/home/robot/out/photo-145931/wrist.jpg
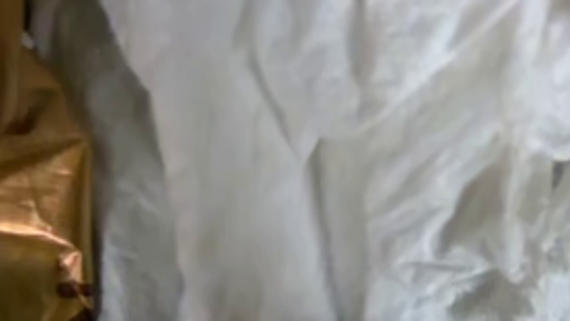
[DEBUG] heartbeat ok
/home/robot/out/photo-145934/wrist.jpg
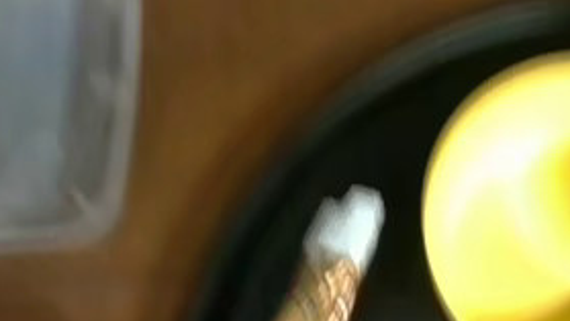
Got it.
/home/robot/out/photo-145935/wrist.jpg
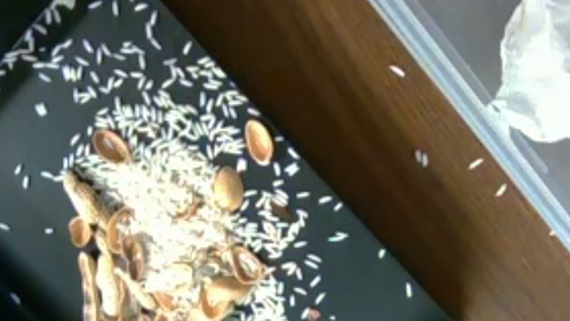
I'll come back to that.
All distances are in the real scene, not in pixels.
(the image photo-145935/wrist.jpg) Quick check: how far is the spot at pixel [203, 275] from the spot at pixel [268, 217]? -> 0.043 meters
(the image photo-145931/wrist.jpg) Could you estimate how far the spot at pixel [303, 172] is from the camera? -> 0.073 meters
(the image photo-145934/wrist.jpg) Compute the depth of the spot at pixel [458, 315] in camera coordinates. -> 0.215 meters
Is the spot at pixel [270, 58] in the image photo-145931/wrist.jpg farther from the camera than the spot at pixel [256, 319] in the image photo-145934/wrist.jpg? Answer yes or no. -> no
